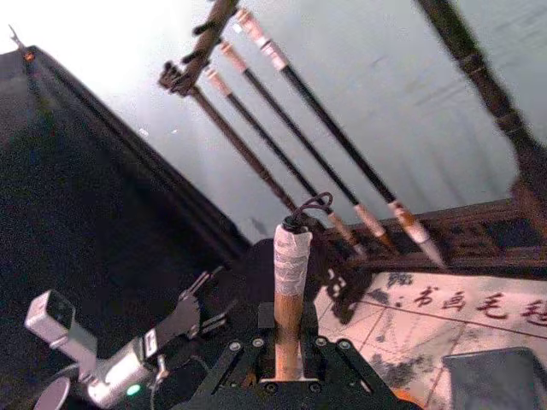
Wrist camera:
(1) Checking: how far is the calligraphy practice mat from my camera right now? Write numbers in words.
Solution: three hundred forty-eight millimetres
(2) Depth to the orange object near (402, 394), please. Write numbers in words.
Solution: two hundred seventy millimetres
